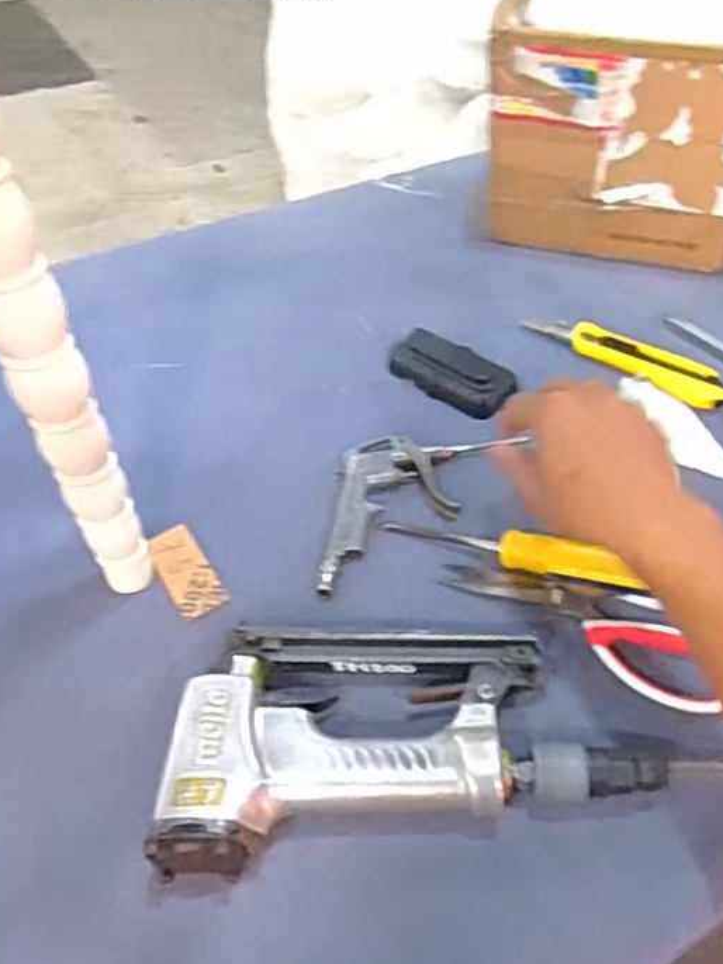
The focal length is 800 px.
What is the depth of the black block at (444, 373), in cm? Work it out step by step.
Edge pixels: (393, 344), (506, 401)
Real size ≈ 10.1 cm
Size in the image = √((506 − 393)² + (401 − 344)²) = 127 px
Depth = focal length × real size ÷ size in the image = 800 × 10.1 ÷ 127 = 63.6 cm
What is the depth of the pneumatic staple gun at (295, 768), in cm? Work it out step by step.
Edge pixels: (146, 860), (665, 751)
Real size ≈ 28.7 cm
Size in the image = √((665 − 146)² + (860 − 751)²) = 530 px
Depth = focal length × real size ÷ size in the image = 800 × 28.7 ÷ 530 = 43.3 cm
